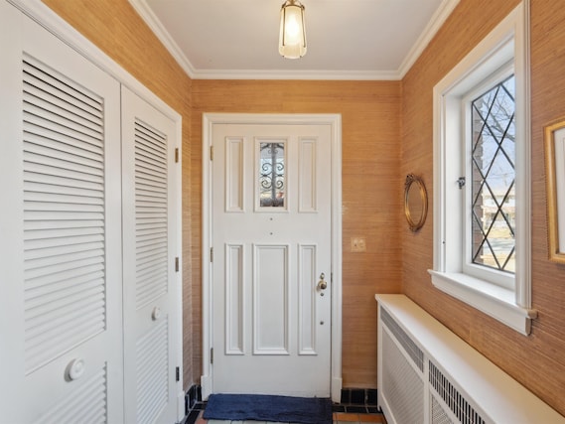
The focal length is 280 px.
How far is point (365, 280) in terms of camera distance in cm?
198

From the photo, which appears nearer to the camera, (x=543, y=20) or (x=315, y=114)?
(x=543, y=20)

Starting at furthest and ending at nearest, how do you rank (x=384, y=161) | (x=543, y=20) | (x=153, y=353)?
1. (x=384, y=161)
2. (x=153, y=353)
3. (x=543, y=20)

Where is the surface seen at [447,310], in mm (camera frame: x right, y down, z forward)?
(830, 494, 1345)

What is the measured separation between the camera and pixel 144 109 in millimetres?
1436

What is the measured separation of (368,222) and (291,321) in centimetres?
92

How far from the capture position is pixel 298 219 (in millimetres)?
2016

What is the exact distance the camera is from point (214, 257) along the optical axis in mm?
2051

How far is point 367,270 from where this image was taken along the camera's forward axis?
1976mm

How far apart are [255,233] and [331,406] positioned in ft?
4.33

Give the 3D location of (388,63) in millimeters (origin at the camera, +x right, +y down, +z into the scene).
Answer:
(723, -1008, 1833)

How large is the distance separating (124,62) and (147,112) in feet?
0.80

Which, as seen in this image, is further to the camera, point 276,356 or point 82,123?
point 276,356

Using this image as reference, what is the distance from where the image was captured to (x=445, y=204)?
1408 millimetres

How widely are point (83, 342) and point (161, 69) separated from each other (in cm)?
142

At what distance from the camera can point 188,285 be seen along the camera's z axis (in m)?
1.98

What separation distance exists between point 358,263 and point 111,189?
1.57m

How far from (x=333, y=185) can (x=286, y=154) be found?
41cm

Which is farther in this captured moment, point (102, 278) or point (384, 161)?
point (384, 161)

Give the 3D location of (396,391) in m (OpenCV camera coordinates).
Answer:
(0.67, 1.05, 1.58)

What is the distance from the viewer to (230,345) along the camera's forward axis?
2063 millimetres

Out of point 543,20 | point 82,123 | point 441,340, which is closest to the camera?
point 543,20

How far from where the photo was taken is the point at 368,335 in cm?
198
